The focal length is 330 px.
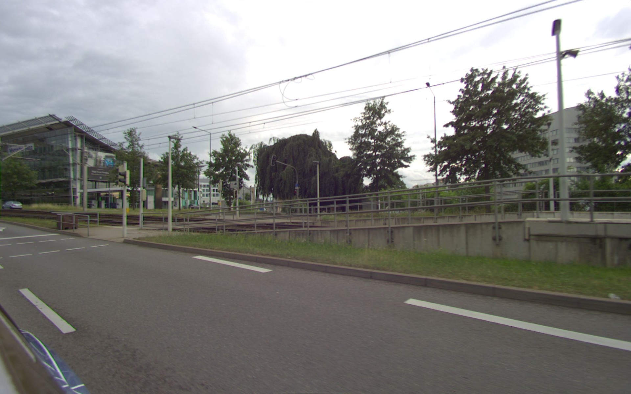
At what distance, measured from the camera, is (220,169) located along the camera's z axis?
1799 inches

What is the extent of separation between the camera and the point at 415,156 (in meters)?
30.4

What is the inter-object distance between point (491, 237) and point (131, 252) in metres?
9.66

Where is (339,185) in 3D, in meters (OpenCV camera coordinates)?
(3.23, -1.16, 36.30)

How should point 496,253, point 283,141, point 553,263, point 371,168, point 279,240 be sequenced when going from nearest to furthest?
point 553,263 < point 496,253 < point 279,240 < point 371,168 < point 283,141

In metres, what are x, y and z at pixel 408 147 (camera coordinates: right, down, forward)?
(9.54, -4.56, 32.13)

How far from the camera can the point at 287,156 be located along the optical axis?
40919 mm

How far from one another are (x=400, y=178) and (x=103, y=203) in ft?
244

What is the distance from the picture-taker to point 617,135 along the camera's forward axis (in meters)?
22.3

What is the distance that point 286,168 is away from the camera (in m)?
37.1

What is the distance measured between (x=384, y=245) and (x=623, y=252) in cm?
449

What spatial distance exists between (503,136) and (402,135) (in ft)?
27.0

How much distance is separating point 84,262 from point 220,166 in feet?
119

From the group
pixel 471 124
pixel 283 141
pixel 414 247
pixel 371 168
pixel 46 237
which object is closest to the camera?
pixel 414 247

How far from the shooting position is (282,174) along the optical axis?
3641 cm

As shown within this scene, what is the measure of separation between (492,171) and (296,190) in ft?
65.2

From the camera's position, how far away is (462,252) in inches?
289

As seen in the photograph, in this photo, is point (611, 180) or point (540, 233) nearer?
point (540, 233)

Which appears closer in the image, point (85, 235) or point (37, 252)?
point (37, 252)

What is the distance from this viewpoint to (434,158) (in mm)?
29767

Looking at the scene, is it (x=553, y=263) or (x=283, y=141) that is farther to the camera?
(x=283, y=141)

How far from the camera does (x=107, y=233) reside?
54.7 feet

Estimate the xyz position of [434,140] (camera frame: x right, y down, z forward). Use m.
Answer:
(10.10, -4.39, 26.79)
